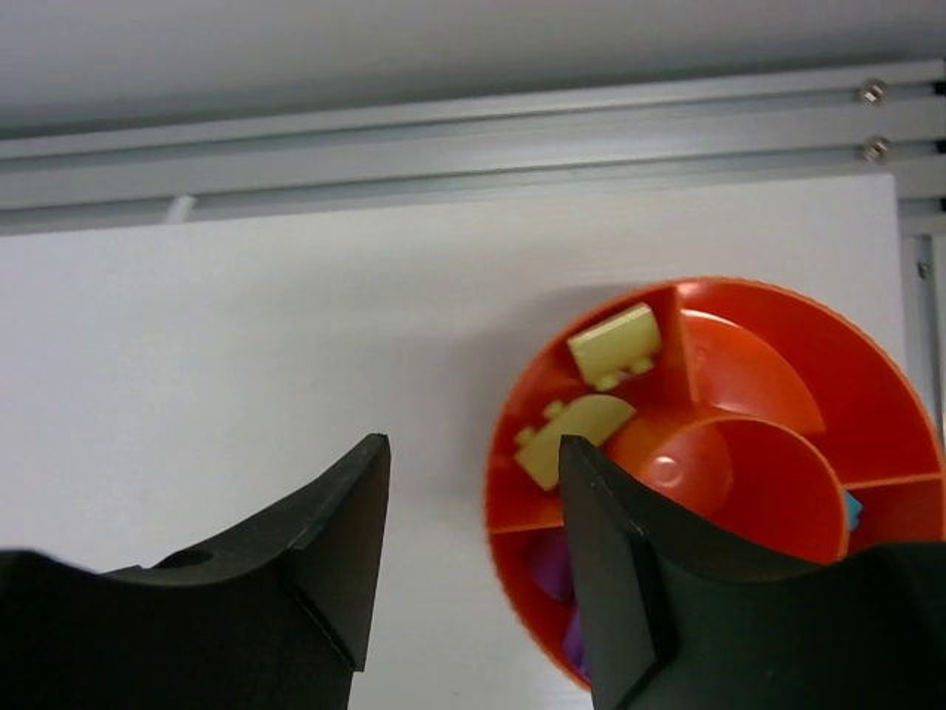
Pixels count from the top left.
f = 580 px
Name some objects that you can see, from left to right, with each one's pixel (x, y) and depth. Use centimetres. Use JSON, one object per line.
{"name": "yellow plastic block", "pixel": [596, 417], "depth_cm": 22.0}
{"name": "yellow plastic block", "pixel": [628, 340], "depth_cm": 21.1}

